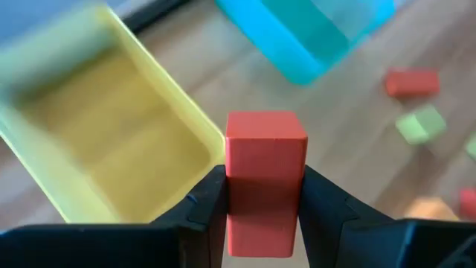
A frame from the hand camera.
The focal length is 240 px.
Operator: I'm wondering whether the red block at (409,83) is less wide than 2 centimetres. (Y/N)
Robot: N.
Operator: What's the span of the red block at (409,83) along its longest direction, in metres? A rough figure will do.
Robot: I'd put the red block at (409,83) at 0.07 metres.
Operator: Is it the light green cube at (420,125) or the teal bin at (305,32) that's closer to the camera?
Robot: Should be the light green cube.
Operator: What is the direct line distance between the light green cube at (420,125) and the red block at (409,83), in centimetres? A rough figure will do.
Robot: About 6 centimetres, straight-line.
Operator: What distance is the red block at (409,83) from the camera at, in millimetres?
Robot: Somewhere near 295 millimetres.
